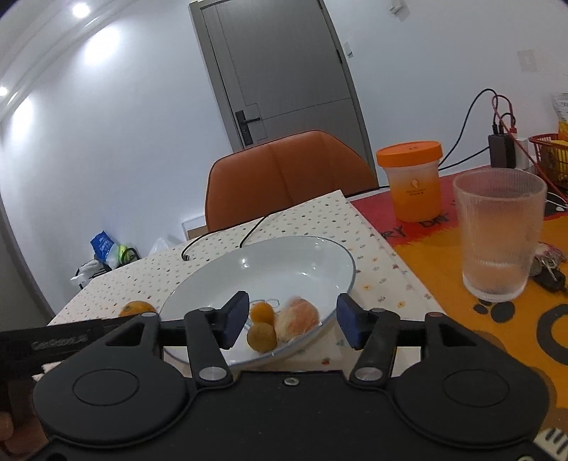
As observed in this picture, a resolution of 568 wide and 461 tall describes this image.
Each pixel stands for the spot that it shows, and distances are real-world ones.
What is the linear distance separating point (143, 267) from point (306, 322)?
0.47 meters

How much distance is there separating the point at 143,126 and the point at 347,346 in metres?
1.92

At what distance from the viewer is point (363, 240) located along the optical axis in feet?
1.13

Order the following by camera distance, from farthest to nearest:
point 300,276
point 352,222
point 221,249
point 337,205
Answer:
point 337,205
point 221,249
point 352,222
point 300,276

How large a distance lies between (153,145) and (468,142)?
1.82 meters

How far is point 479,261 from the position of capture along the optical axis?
0.18 meters

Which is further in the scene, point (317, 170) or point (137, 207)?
point (137, 207)

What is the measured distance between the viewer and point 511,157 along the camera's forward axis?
13.18 inches

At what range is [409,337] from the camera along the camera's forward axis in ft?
0.27

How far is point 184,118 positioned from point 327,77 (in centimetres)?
99.0

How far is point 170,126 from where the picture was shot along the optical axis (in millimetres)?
1562

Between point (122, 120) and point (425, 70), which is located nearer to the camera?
point (425, 70)

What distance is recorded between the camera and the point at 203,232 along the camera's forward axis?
1747 millimetres

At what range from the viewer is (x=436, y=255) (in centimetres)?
27.3

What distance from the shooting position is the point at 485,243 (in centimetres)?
16.5

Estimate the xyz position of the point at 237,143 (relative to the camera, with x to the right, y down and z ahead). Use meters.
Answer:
(-0.353, -0.593, 1.630)

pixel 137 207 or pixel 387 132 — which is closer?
pixel 387 132

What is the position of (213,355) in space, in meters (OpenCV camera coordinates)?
(-0.021, 0.033, 0.065)

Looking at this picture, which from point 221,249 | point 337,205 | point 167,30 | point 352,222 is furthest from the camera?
point 167,30

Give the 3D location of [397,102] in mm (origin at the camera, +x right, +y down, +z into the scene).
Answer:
(514, -644, 1107)

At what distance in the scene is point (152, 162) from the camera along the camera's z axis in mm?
1633

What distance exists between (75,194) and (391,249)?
235.3 cm

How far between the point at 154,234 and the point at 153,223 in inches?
3.52
